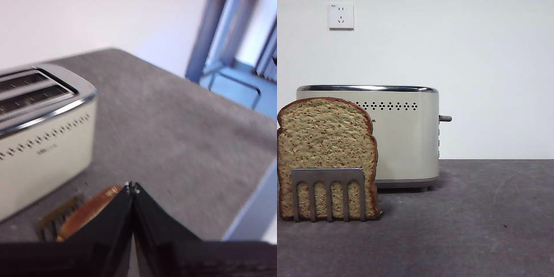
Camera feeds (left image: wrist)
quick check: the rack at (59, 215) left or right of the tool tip Should be left.
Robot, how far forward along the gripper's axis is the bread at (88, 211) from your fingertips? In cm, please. Something like 12.8 cm.
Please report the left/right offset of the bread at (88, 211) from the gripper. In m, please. My estimate is 0.048 m left.
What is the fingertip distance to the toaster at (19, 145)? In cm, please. That's about 25.7 cm.
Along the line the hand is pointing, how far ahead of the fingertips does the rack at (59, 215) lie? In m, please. Roughly 0.245 m.
